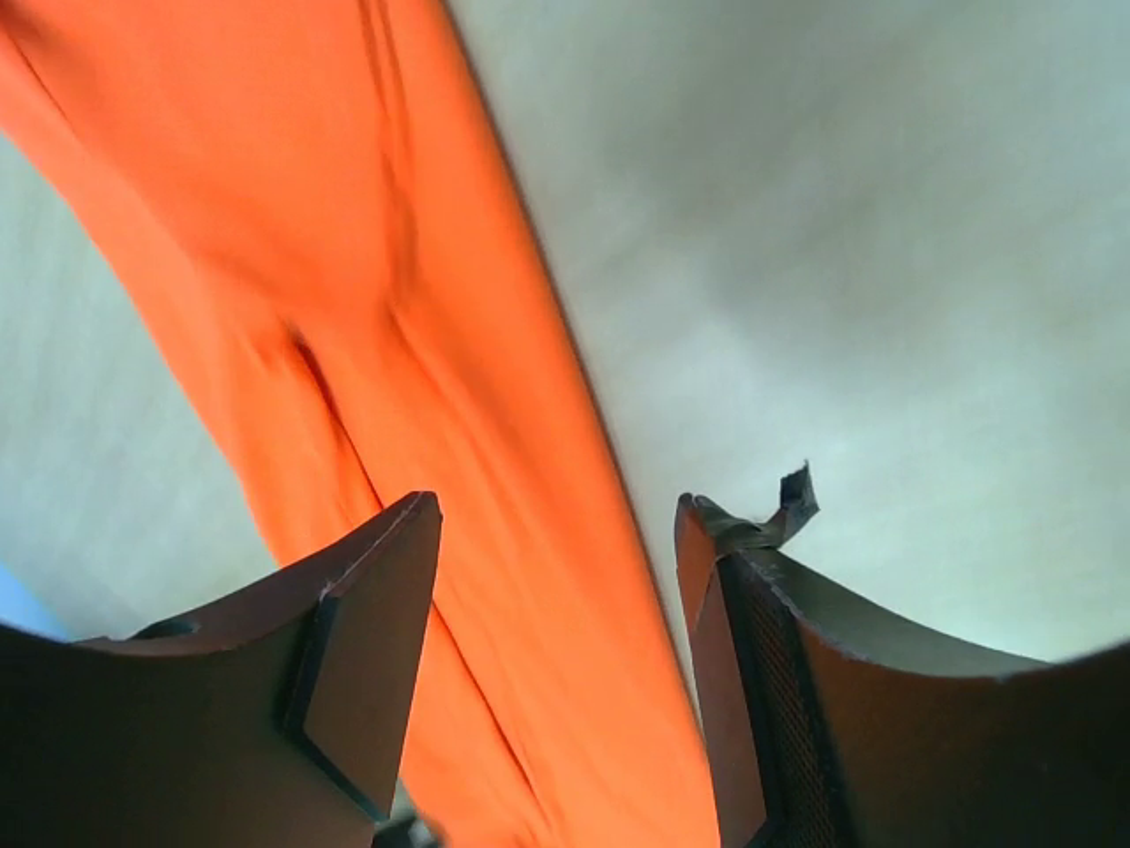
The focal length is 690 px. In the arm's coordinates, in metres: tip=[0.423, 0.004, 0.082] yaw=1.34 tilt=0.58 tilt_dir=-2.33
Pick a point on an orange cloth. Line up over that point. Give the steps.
Orange cloth: at (279, 166)
Where the gripper would land: (674, 371)
Offset right in the picture ≈ -0.128 m
Offset up in the picture ≈ 0.044 m
Picture right, in the arm's axes = (cos(yaw), sin(yaw)) = (cos(1.34), sin(1.34)) = (0.229, 0.973)
Picture up, in the arm's axes = (-sin(yaw), cos(yaw)) = (-0.973, 0.229)
Move = offset right × picture right + offset up × picture up = -0.128 × (0.229, 0.973) + 0.044 × (-0.973, 0.229) = (-0.072, -0.114) m
Target = tip + move = (0.423, 0.004) + (-0.072, -0.114) = (0.351, -0.110) m
Length of the move = √((-0.072)² + (-0.114)²) = 0.135 m
Lined up to begin with (within 0.02 m)? 0.135 ≥ 0.02, so no
